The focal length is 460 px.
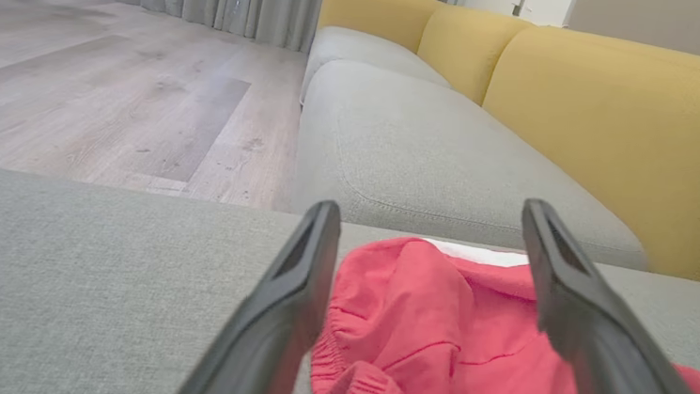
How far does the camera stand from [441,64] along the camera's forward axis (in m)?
2.18

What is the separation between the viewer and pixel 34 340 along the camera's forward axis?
0.24m

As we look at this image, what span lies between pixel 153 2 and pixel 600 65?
3284 mm

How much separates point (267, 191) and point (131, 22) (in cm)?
214.4

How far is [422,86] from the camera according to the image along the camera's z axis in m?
1.36

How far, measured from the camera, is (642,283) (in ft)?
1.56

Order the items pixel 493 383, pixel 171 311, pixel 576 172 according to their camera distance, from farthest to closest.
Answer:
pixel 576 172 > pixel 171 311 > pixel 493 383

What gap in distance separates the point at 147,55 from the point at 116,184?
1.38 m

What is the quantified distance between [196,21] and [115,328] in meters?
3.61

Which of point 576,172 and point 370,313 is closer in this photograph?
point 370,313

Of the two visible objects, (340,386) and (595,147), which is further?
(595,147)

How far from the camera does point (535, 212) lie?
95mm

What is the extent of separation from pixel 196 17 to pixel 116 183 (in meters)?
2.70

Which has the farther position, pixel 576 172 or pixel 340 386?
pixel 576 172

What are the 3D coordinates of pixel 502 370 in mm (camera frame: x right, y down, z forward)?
(89, 102, 262)

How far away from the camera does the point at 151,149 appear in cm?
136.9

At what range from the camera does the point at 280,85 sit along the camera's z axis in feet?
8.07

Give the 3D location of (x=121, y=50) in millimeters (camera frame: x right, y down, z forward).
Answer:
(-1039, -679, 2259)

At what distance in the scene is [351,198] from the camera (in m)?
0.63

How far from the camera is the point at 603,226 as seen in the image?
2.330ft

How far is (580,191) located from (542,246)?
0.84 meters

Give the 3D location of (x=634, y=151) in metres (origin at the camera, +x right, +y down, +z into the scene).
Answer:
(0.569, -0.090, 0.840)

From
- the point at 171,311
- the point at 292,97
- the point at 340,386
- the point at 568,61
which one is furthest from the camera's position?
the point at 292,97
